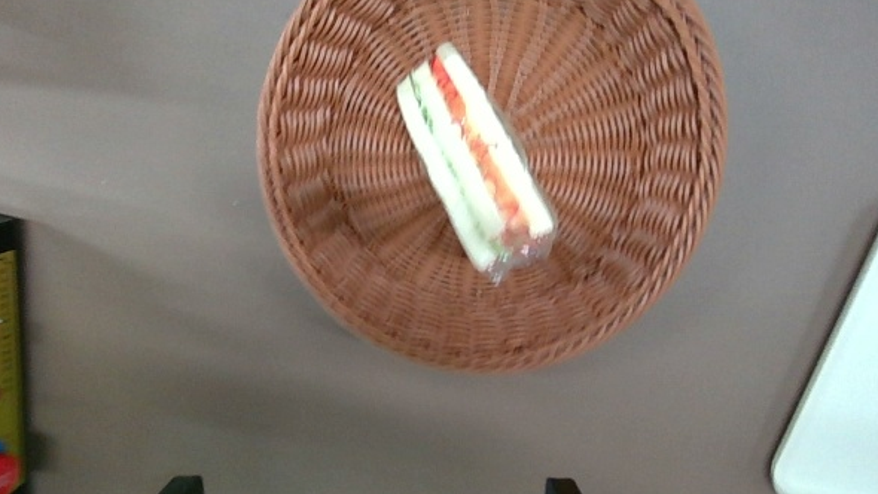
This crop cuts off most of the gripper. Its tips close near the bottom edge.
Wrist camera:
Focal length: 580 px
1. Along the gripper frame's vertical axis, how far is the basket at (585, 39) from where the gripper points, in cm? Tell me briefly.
Shift 18.4 cm up.
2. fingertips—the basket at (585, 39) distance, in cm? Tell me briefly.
The basket at (585, 39) sits 32.4 cm from the gripper's fingertips.
